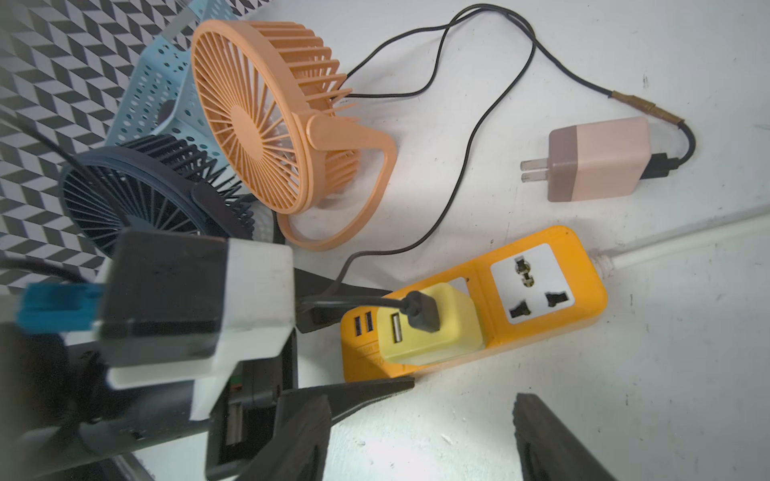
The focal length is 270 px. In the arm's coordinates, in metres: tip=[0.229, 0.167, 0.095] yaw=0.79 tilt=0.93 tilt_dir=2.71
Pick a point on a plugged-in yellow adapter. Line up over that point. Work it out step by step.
Plugged-in yellow adapter: at (438, 337)
Going straight down, the gripper lands at: (466, 389)
Offset right in the picture ≈ 0.004 m
Offset up in the picture ≈ 0.023 m
Picture right, in the arm's axes = (cos(yaw), sin(yaw)) = (cos(0.79), sin(0.79)) = (0.704, 0.710)
Picture up, in the arm's axes = (-sin(yaw), cos(yaw)) = (-0.710, 0.704)
Move = offset right · picture right + offset up · picture up = 0.004 · (0.704, 0.710) + 0.023 · (-0.710, 0.704) = (-0.014, 0.019) m
New position = tip + move = (0.229, 0.167) + (-0.014, 0.019) = (0.215, 0.186) m
Length of the move = √((-0.014)² + 0.019²) = 0.024 m
Already lined up (within 0.02 m)? 0.024 ≥ 0.02, so no
